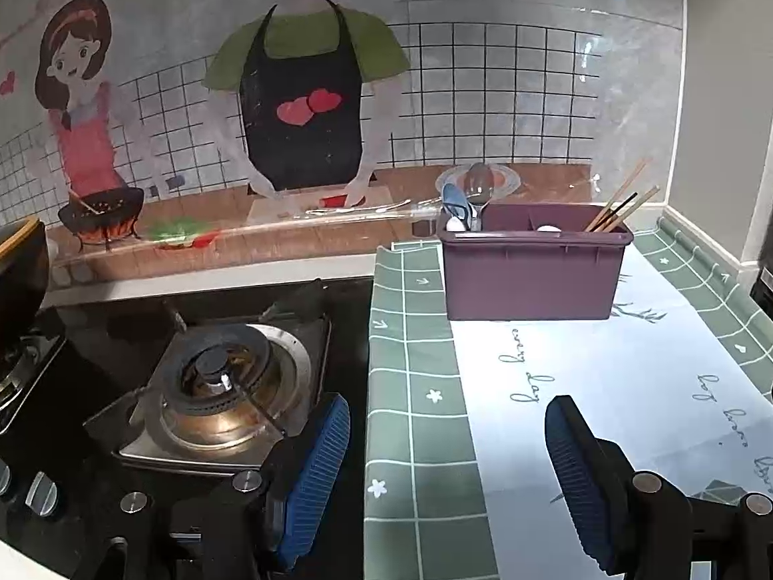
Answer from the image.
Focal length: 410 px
**What is the distance between the camera and the purple box?**
40.1 cm

**Planning a pinch grasp: is the purple box narrower than the 10 cm finger gap?**
nope

**How far are the grey metal spoon seen at (478,182) and the wooden chopstick seen at (604,212) from each other?**
19.2 cm

**What's the distance from my viewpoint to the grey metal spoon seen at (478,182)?**
55.1 cm

